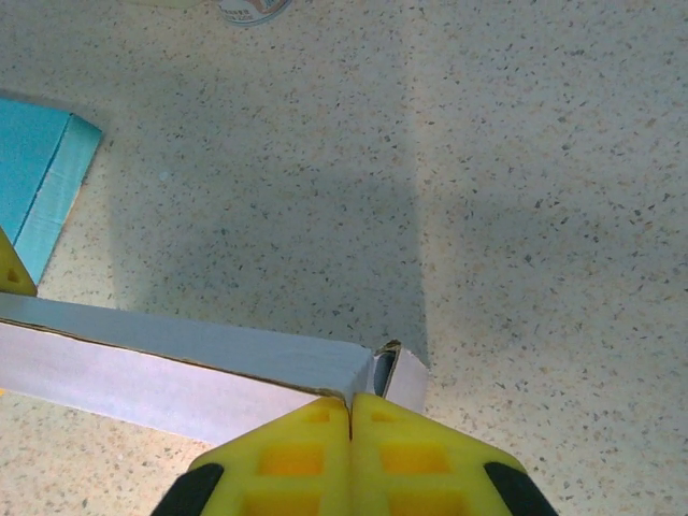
Operator: How much lateral travel brings the tool tip in line with the box located at x=209, y=382?
Robot: It comes to 3.2 cm left.
Operator: What's the remaining forward stroke to the blue edge strip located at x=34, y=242?
Robot: 21.0 cm forward.
Operator: Which way must you shift to be aligned with the blue edge strip: left or right?
Robot: Left, judging by the image.
